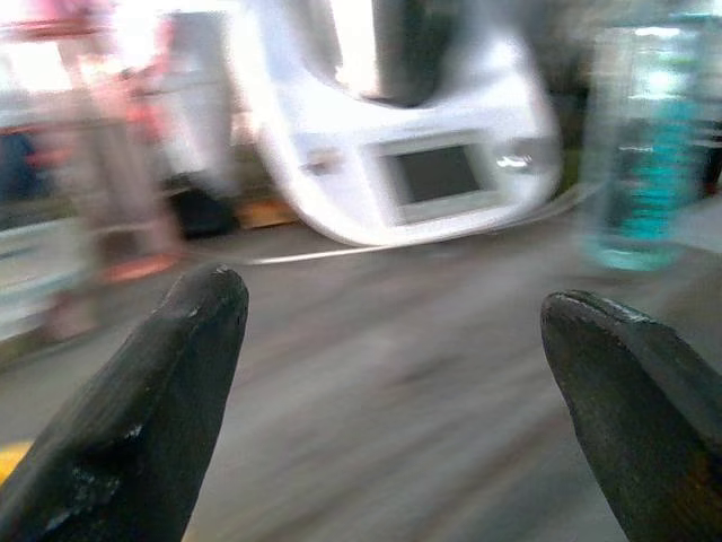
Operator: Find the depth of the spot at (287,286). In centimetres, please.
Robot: 38.6 centimetres
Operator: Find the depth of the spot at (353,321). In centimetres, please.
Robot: 33.1 centimetres
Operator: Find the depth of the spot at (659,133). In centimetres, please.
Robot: 31.5 centimetres
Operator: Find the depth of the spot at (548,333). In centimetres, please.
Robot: 10.0 centimetres
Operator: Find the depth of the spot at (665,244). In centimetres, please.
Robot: 34.9 centimetres
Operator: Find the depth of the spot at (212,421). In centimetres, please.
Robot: 8.3 centimetres
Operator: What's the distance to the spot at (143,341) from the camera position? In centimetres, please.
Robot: 6.9 centimetres
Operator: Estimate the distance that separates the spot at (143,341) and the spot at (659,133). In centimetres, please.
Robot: 35.6 centimetres
